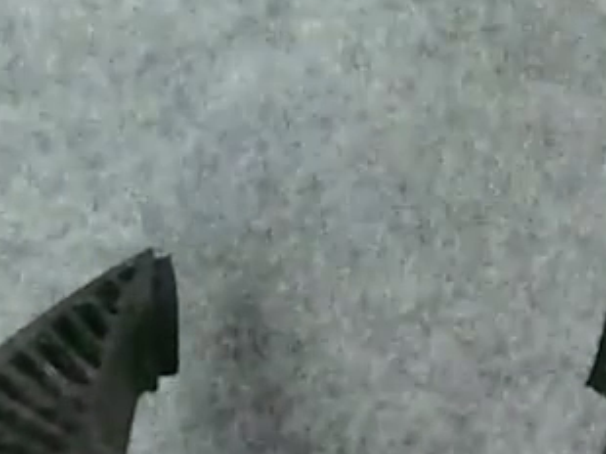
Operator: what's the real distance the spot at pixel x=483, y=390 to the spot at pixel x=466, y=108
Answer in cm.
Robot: 4 cm.
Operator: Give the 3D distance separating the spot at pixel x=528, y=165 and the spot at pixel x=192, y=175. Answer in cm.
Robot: 5 cm.
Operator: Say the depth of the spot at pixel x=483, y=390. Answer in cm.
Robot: 14 cm.
